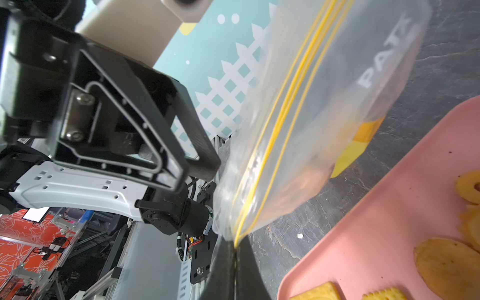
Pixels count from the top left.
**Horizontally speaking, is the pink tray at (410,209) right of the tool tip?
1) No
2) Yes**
2

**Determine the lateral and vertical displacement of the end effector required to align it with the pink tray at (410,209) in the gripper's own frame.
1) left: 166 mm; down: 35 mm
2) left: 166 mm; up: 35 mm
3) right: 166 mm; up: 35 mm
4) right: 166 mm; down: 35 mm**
4

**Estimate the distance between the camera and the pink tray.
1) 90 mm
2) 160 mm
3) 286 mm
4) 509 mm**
2

